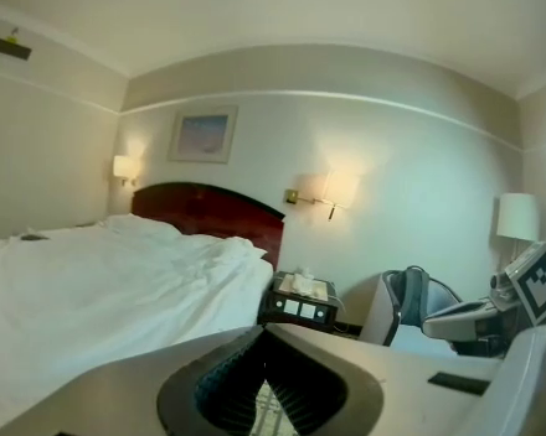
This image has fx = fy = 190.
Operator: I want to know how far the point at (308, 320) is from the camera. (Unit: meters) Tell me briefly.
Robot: Its depth is about 1.18 m.
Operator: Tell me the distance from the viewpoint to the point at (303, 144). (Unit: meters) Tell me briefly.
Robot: 1.64 m or so.
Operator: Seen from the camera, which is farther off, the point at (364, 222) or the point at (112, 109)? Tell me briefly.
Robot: The point at (112, 109) is farther.
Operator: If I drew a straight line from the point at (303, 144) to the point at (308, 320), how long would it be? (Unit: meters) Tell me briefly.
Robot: Around 1.44 m, point to point.
